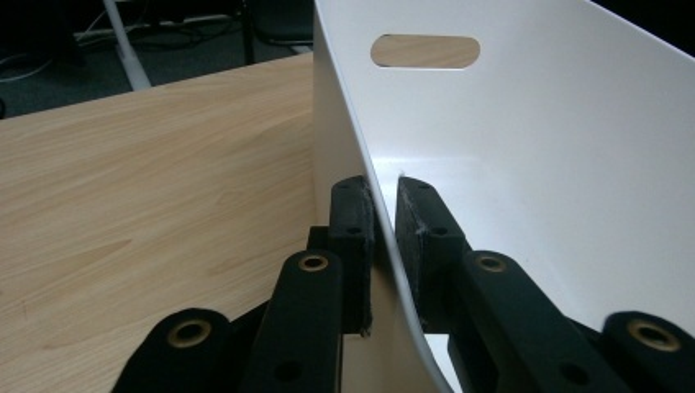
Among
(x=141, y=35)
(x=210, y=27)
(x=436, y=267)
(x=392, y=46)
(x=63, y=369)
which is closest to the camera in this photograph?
(x=436, y=267)

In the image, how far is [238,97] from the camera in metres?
0.38

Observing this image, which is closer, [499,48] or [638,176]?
[638,176]

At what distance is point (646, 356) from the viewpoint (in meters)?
0.05

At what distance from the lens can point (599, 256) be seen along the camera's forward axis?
0.23m

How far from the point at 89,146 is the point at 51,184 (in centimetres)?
4.8

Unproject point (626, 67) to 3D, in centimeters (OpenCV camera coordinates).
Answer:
(17.4, -8.0, 21.9)

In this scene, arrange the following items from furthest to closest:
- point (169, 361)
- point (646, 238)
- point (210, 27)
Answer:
point (210, 27) > point (646, 238) > point (169, 361)

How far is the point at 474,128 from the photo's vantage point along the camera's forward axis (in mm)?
309

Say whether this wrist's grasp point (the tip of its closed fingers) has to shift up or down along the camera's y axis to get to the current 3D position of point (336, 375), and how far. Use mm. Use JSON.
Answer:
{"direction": "down", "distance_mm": 18}

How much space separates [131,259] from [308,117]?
20.8cm

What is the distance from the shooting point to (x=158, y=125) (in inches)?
13.26

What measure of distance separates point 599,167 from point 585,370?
9.21 inches

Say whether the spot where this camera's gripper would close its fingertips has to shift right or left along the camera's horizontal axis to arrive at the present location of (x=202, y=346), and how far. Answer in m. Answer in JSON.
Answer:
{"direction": "left", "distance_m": 0.033}

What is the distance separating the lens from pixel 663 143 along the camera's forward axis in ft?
0.66

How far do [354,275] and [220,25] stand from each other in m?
2.16

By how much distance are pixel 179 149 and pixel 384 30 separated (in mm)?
201

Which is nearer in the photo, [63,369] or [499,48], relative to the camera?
[63,369]

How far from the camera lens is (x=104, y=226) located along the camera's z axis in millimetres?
252

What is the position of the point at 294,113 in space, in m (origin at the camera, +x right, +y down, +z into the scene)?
(-0.055, -0.086, 0.367)

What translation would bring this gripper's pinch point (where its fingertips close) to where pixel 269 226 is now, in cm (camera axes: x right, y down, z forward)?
(-6.7, 1.4, 15.1)

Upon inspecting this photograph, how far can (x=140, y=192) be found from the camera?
0.907ft

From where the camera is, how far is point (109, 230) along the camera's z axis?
250 millimetres

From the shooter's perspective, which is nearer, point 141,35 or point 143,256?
point 143,256

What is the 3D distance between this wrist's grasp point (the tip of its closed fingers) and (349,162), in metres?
0.04

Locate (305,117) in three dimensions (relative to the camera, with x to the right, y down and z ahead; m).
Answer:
(-0.043, -0.082, 0.366)

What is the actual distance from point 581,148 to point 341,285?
0.25m
